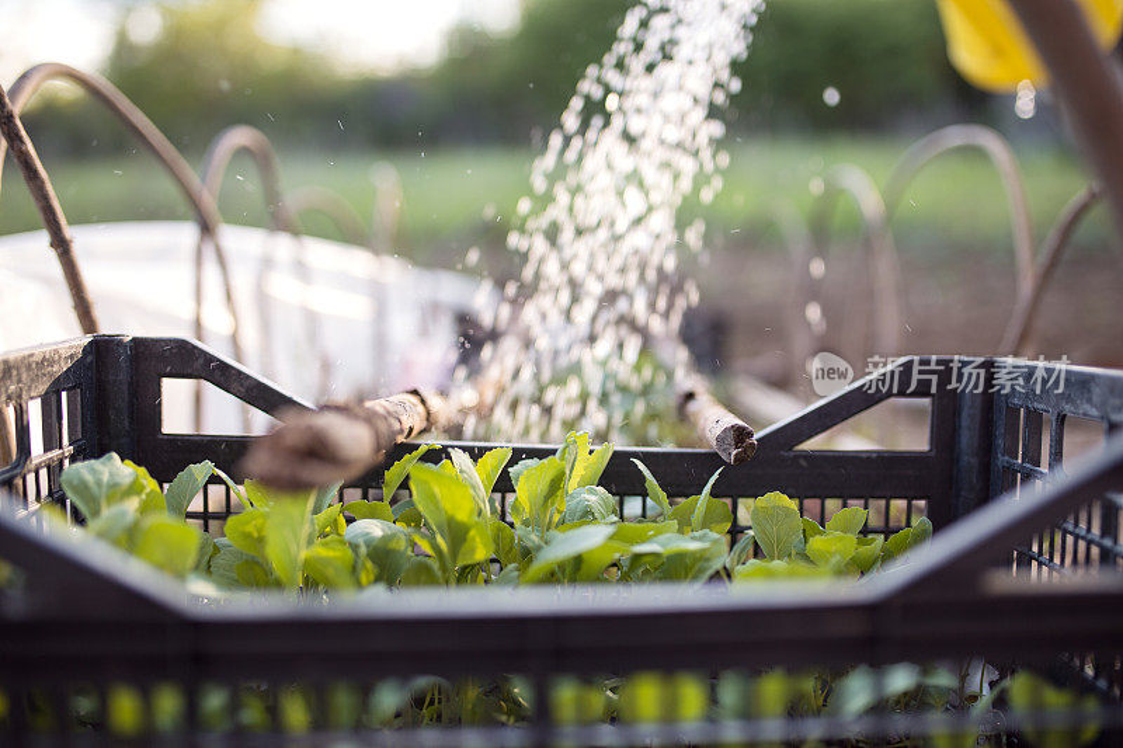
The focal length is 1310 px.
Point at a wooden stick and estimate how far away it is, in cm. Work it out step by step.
Location: (339, 439)
Opposite edges: (242, 472), (444, 404)
Size in pixels = sqrt((444 - 242)^2 + (472 - 404)^2) = 213 px
True size ≈ 11.0 cm
Distance = focal length * true size / size in pixels = 1310 * 11.0 / 213 = 67.7 cm
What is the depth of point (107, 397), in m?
1.00
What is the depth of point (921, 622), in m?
0.63
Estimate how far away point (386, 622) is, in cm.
60.3
